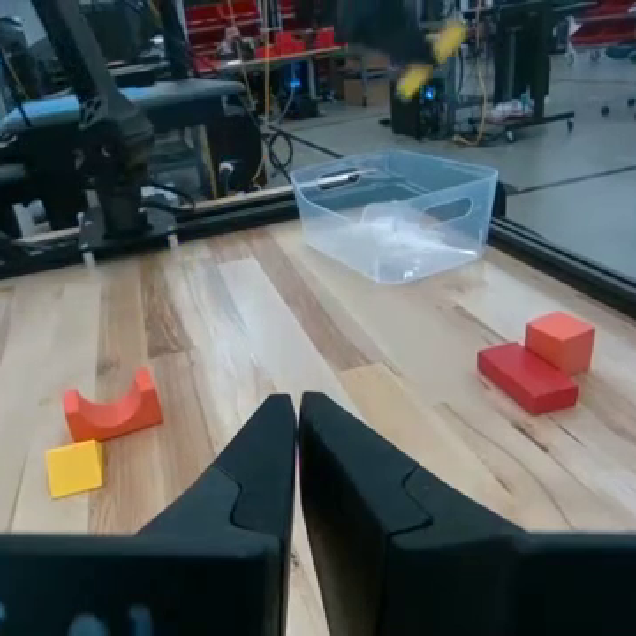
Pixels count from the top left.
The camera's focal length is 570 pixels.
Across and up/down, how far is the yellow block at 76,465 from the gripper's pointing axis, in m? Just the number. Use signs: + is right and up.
[-0.113, -0.150]

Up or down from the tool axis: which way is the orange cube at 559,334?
down

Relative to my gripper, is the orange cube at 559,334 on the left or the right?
right

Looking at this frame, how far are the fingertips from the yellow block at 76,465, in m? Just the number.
0.275

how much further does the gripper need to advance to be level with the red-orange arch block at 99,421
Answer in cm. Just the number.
24.1

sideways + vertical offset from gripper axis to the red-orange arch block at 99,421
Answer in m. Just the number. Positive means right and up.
[-0.108, -0.142]

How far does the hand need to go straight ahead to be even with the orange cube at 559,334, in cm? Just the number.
24.7

